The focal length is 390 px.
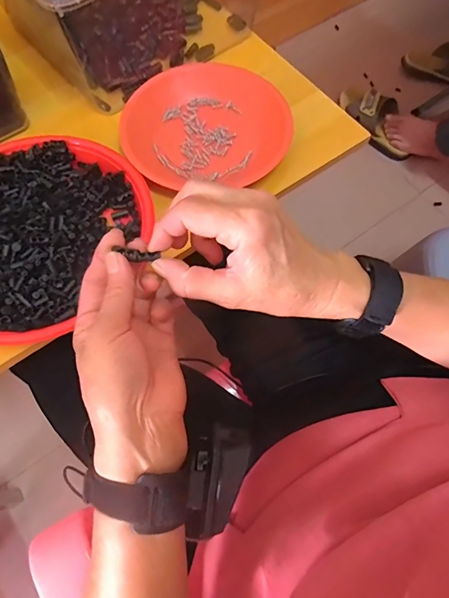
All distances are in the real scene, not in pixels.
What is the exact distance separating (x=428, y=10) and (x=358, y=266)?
1.515m

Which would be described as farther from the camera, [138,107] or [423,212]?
[423,212]

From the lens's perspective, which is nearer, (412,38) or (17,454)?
(17,454)

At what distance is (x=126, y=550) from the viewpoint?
221mm

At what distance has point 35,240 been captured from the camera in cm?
39.2

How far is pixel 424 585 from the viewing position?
191 mm

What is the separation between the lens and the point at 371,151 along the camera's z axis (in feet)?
3.635

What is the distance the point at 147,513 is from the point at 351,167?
109.4 centimetres

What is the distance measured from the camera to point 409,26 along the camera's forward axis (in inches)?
51.38

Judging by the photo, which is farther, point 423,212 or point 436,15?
point 436,15

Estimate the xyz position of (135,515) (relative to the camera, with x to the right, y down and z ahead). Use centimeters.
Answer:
(-5.0, 12.3, 22.2)

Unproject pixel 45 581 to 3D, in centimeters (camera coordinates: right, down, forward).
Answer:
(-14.0, 22.1, 30.5)

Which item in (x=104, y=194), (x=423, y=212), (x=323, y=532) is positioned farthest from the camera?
(x=423, y=212)

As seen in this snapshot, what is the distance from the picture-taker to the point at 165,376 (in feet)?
0.819

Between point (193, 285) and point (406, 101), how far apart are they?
4.436 feet

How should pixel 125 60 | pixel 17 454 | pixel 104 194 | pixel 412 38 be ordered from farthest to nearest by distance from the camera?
1. pixel 412 38
2. pixel 17 454
3. pixel 125 60
4. pixel 104 194

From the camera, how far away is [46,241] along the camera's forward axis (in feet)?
1.291

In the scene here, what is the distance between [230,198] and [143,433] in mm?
151

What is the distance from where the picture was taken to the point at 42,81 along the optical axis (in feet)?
1.682

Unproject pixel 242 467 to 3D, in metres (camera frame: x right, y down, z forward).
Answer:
(0.012, 0.111, 0.256)

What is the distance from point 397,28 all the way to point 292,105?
1.125 m

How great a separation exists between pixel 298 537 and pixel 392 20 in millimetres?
1590

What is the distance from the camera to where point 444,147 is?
3.728 ft
